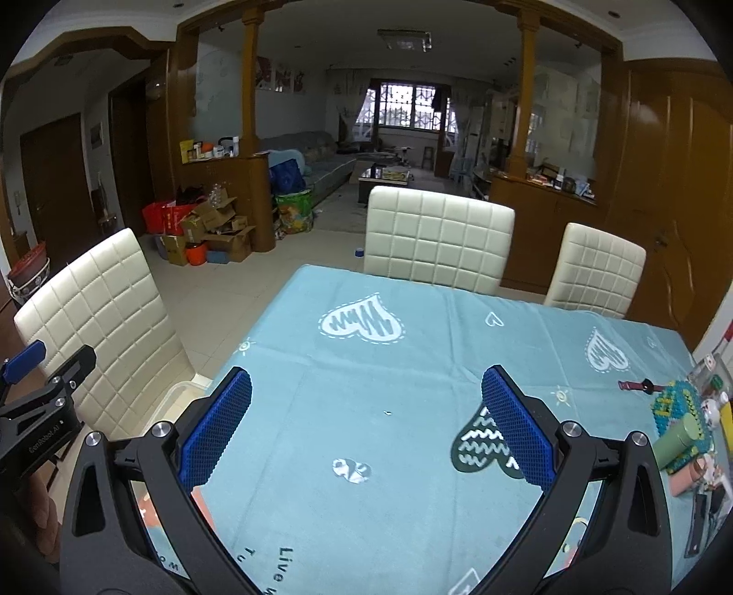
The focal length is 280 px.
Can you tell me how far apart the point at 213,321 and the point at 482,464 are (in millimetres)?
1739

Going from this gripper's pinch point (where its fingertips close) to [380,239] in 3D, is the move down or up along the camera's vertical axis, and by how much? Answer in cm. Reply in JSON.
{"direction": "up", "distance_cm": 18.5}

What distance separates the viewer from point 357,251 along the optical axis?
2.446 metres

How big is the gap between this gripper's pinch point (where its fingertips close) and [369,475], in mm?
276

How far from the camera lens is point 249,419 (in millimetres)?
371

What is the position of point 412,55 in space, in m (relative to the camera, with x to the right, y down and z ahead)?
(0.785, -4.056, 3.484)

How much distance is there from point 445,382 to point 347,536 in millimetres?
295

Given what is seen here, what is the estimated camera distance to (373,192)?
27.89 inches

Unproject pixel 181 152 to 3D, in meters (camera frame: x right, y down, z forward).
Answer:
(-1.669, -1.285, 1.920)

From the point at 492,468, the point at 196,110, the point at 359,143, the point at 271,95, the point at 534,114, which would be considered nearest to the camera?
the point at 492,468

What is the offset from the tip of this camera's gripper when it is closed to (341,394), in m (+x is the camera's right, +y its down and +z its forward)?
(-0.040, 0.122, 0.296)

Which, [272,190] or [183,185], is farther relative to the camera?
[272,190]

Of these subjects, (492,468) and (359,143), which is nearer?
(492,468)

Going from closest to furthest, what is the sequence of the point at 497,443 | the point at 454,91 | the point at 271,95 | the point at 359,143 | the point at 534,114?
the point at 497,443 < the point at 534,114 < the point at 271,95 < the point at 454,91 < the point at 359,143

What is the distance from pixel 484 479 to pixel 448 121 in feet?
19.478

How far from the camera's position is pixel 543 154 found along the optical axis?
5.775 ft

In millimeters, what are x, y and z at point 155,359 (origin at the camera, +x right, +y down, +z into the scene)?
(-569, 179, 595)

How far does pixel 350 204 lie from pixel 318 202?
0.413 meters

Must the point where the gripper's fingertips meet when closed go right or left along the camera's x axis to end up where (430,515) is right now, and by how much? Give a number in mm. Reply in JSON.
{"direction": "right", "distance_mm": 81}

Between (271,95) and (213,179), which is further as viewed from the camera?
(271,95)

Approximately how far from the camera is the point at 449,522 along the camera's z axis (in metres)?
0.257

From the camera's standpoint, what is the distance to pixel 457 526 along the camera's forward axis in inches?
9.88

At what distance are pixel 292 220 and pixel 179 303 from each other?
134.5cm

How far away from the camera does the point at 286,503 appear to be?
273mm

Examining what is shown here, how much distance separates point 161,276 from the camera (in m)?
2.006

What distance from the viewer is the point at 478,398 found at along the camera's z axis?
1.383 ft

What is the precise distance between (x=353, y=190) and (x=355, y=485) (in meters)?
4.202
